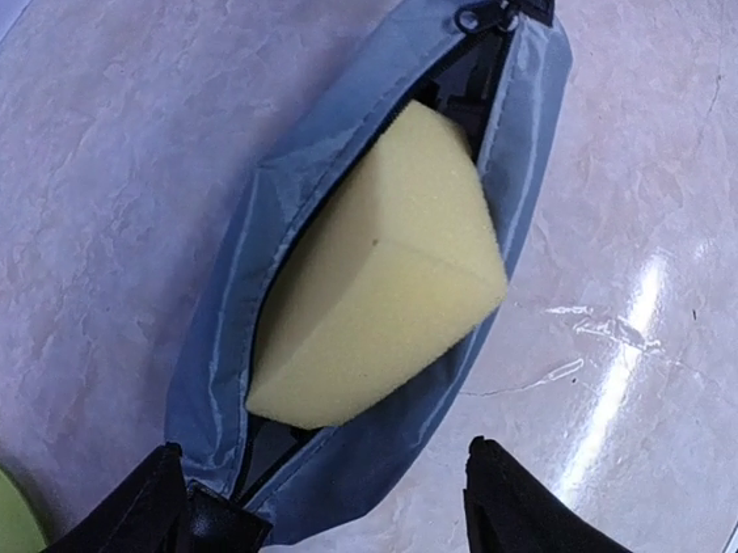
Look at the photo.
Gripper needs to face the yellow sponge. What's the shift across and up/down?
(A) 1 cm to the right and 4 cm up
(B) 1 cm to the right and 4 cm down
A
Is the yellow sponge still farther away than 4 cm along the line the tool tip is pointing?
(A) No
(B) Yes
A
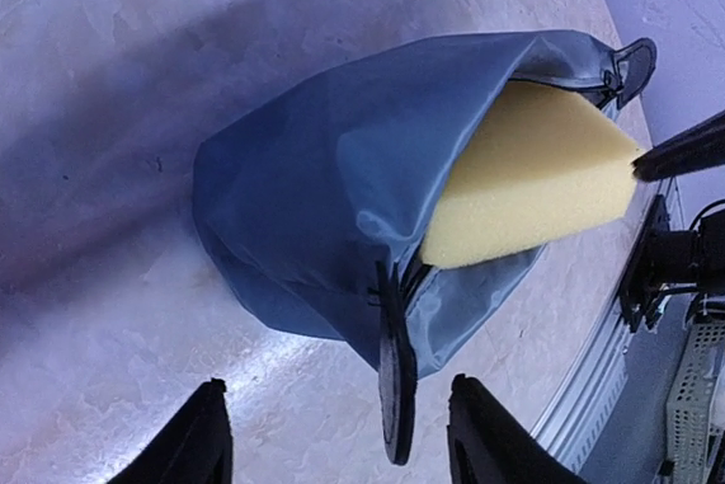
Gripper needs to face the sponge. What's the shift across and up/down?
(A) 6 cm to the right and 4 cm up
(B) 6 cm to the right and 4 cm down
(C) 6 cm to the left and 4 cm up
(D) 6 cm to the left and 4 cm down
A
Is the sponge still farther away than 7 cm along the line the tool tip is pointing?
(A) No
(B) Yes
A
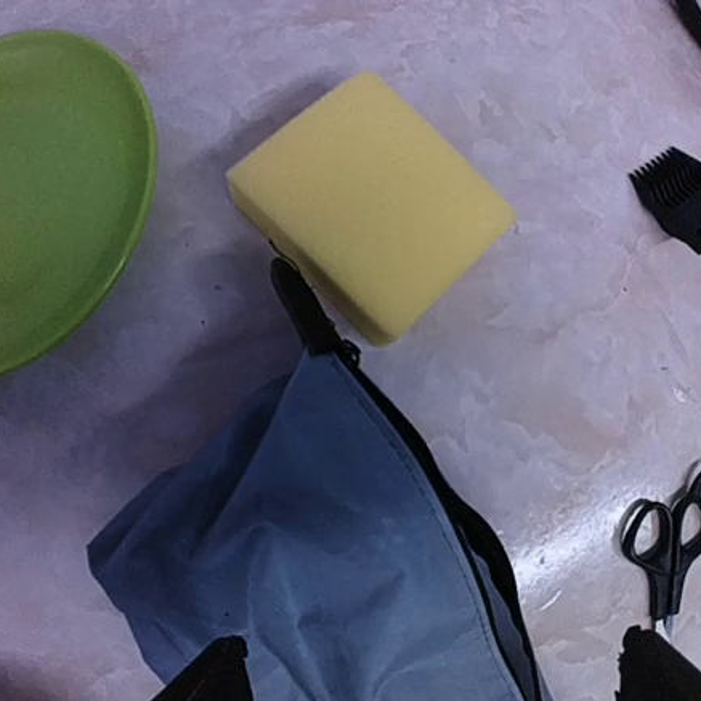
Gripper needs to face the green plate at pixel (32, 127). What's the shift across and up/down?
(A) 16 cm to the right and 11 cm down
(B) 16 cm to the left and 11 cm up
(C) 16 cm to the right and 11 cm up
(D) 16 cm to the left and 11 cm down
B
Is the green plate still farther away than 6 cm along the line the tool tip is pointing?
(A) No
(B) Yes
B
